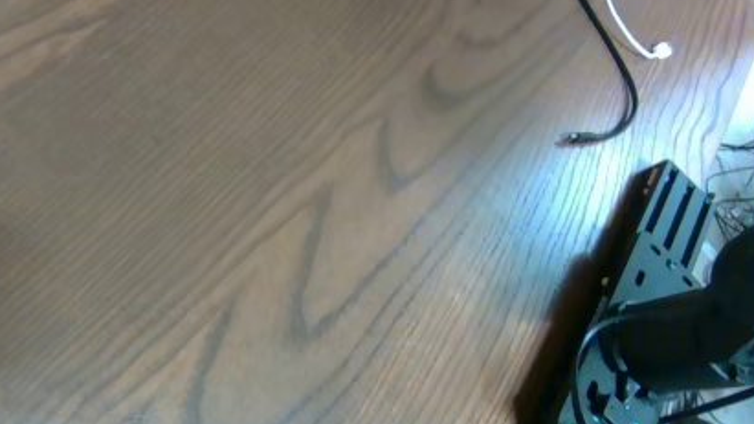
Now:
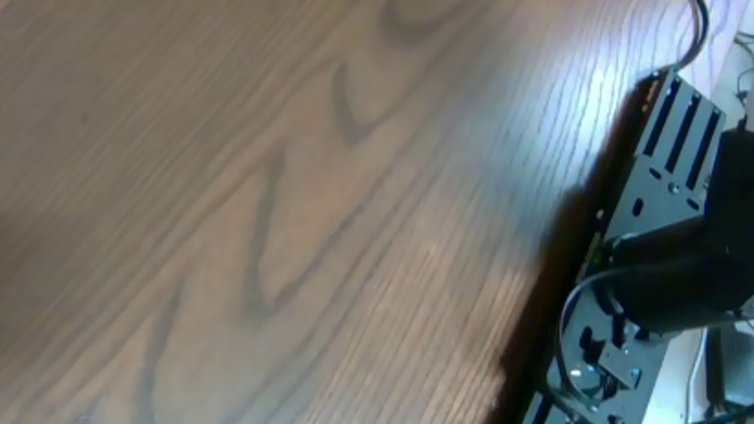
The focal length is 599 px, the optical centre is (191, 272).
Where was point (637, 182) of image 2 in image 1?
[640, 255]
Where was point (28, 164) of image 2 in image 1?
[104, 175]
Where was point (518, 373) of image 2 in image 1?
[528, 418]
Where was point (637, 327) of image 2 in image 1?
[638, 386]
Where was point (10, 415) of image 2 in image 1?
[70, 406]
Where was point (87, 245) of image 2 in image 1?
[152, 255]
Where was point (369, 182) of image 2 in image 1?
[404, 229]
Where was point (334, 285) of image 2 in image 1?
[369, 318]
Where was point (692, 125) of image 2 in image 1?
[687, 211]
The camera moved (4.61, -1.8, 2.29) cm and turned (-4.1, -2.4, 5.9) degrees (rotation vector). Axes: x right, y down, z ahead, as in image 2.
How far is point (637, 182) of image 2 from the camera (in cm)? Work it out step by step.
Same point in image 1: (640, 255)
Lens distortion: small
With the camera's turn undone = (640, 255) rotated by (4.1, 2.4, -5.9) degrees = (677, 161)
Parallax in x = 677 - 637 = 40 px
Pixels from centre = 677 - 191 = 486 px
Depth = (focal length × move right - pixels from centre × move ahead) / parallax = (599 × 4.61 - 486 × 2.29) / 40 = (2761.39 - 1112.94) / 40 = 1648.45 / 40 = 41.2 cm
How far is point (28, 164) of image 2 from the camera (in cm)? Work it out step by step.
Same point in image 1: (104, 175)
Lens distortion: small
With the camera's turn undone = (104, 175) rotated by (4.1, 2.4, -5.9) degrees = (117, 139)
Parallax in x = 117 - 28 = 89 px
Pixels from centre = 117 - 191 = -74 px
Depth = (focal length × move right - pixels from centre × move ahead) / parallax = (599 × 4.61 - (-74) × 2.29) / 89 = (2761.39 - (-169.46)) / 89 = 2930.85 / 89 = 32.9 cm
